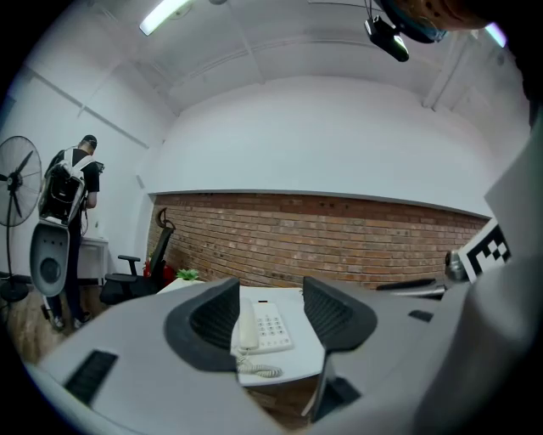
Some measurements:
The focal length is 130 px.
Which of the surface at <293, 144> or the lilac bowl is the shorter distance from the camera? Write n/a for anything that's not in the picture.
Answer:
n/a
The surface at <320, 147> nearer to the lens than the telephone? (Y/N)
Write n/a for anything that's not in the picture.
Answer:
N.
